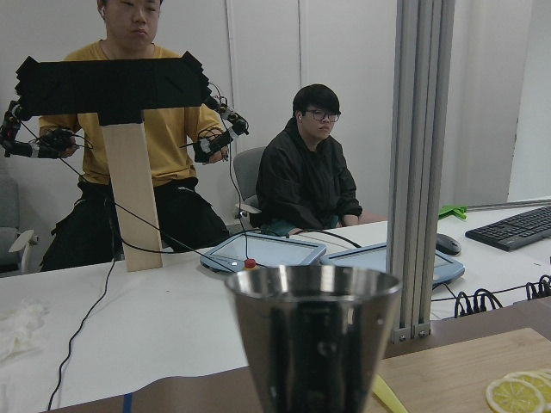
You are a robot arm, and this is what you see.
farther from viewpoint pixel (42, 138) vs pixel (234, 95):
pixel (234, 95)
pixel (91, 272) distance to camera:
1098 mm
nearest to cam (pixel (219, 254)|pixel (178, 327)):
pixel (178, 327)
